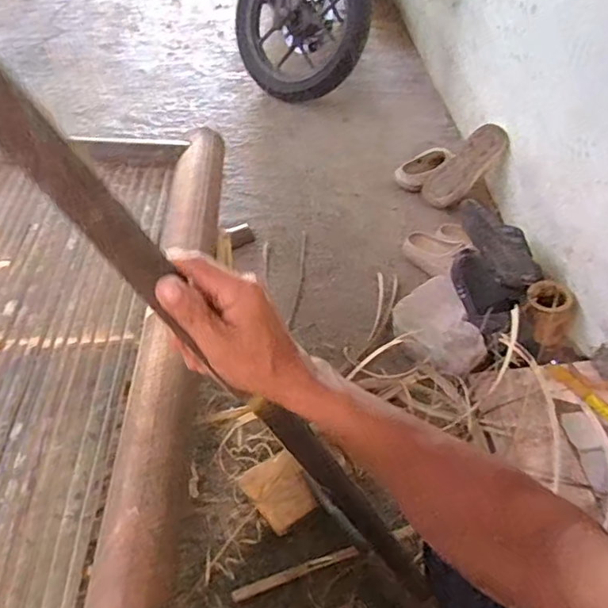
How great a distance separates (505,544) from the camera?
1.276 feet

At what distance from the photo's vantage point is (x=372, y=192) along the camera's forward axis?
1489 mm

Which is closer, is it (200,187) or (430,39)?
(200,187)

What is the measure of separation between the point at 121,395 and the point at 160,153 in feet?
1.579

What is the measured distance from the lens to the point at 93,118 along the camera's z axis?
1675 millimetres

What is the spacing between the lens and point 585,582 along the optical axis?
1.115 feet

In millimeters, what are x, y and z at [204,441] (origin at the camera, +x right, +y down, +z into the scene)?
(-178, 247, 1029)

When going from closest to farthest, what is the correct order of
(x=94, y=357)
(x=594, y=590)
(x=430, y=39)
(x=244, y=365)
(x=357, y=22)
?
1. (x=594, y=590)
2. (x=244, y=365)
3. (x=94, y=357)
4. (x=357, y=22)
5. (x=430, y=39)

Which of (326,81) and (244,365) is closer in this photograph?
(244,365)

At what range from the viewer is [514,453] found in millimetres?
964

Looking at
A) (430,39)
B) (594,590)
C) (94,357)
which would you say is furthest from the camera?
(430,39)

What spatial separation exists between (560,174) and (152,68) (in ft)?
4.437

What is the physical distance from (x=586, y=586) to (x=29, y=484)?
51.8 cm

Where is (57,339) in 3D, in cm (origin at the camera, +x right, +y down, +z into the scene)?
(-30.6, 4.4, 71.6)

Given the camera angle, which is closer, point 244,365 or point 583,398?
point 244,365

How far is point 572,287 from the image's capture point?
1.125 meters

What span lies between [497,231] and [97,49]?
1475 mm

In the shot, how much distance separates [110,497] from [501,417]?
688 mm

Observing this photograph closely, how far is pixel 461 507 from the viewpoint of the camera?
1.334 ft

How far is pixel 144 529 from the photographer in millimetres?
555

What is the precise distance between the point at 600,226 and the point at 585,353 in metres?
0.254

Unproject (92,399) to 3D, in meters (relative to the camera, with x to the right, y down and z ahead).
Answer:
(-0.243, 0.109, 0.662)

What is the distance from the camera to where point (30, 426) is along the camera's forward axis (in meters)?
0.634
